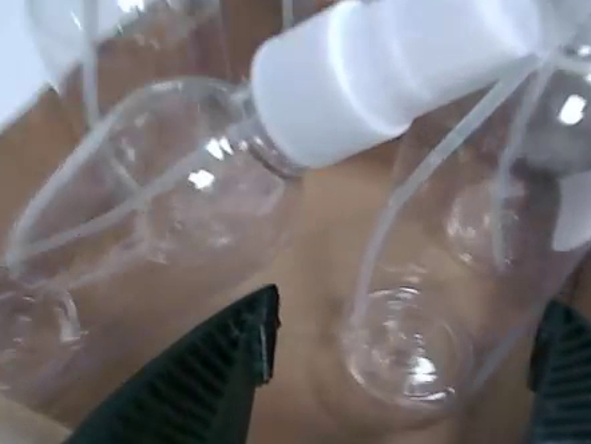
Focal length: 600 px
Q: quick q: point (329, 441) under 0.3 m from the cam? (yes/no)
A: Yes
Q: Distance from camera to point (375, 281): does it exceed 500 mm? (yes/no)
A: No
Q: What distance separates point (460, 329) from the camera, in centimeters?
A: Approx. 20.0 cm
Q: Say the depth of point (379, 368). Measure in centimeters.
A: Approx. 19.1 cm
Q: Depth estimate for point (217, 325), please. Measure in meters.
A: Approx. 0.116 m
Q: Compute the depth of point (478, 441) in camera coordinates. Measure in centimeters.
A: Approx. 17.0 cm
